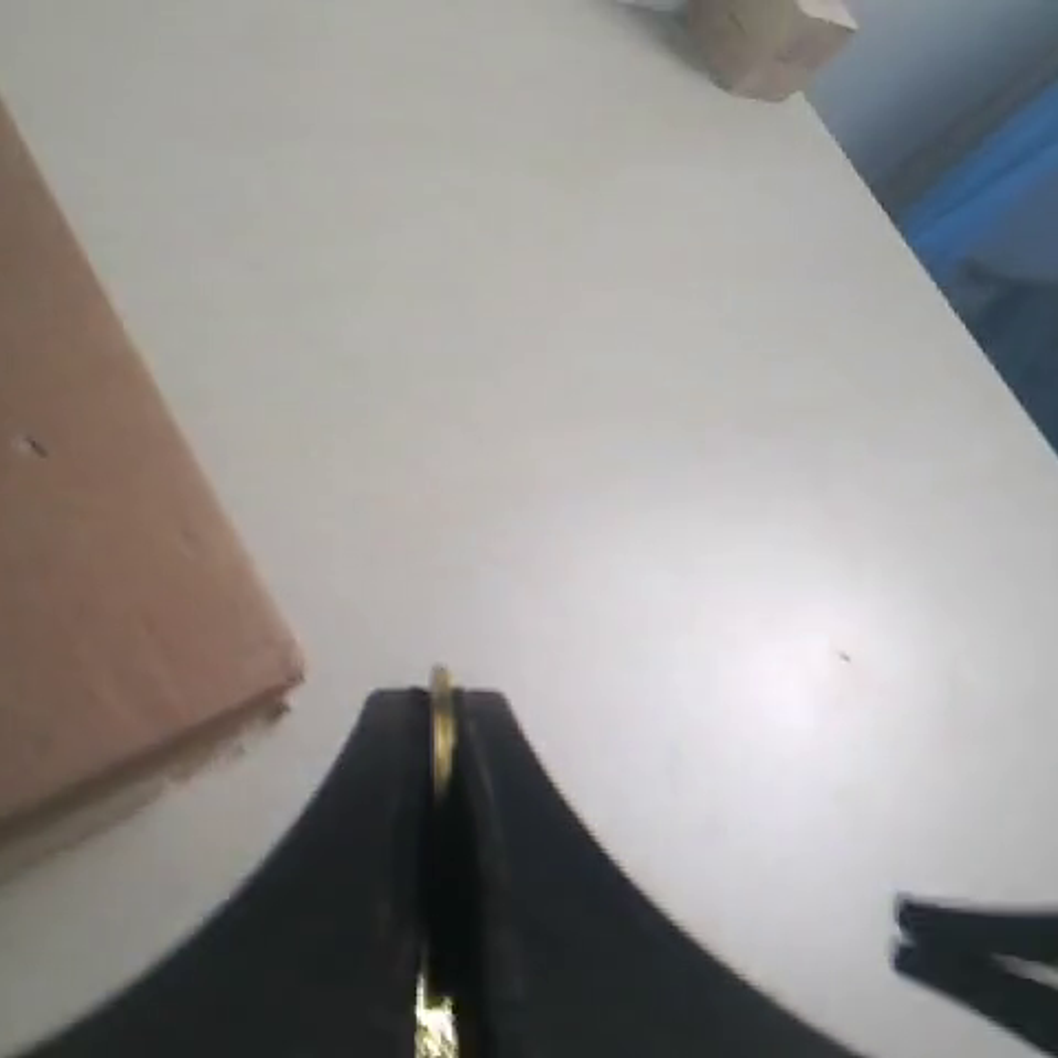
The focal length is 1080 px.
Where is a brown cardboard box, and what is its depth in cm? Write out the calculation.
Position in the image: (765, 49)
Endpoints: (699, 50), (840, 50)
Size in pixels = 840 − 699 = 141 px
Actual size ≈ 11.0 cm
Distance = focal length × actual size / size in pixels = 1080 × 11.0 / 141 = 84.3 cm
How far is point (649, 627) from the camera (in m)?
0.49
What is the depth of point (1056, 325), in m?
1.77
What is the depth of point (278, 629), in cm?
25.8
